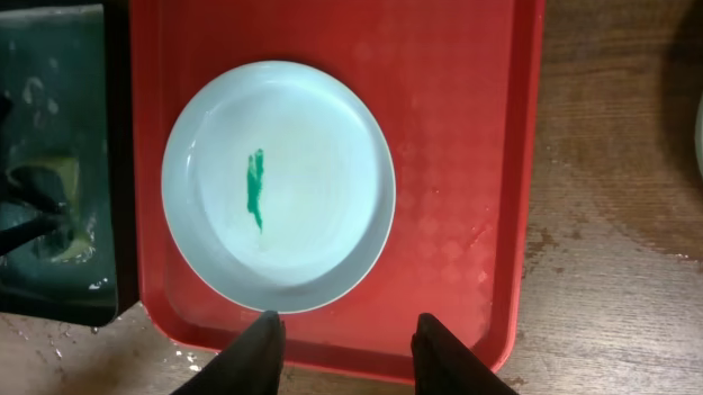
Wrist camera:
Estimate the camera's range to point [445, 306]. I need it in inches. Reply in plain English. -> The depth of point [445, 306] is 10.8 inches.
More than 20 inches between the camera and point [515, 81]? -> No
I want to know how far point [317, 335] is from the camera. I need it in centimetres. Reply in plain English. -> From the lens, point [317, 335] is about 29.7 centimetres away.
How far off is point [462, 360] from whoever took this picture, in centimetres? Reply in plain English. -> Along the camera's viewing axis, point [462, 360] is 6.7 centimetres out.
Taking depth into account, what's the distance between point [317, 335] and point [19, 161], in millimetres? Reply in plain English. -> The distance separating point [317, 335] and point [19, 161] is roughly 324 millimetres.
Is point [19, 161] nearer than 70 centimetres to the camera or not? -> Yes
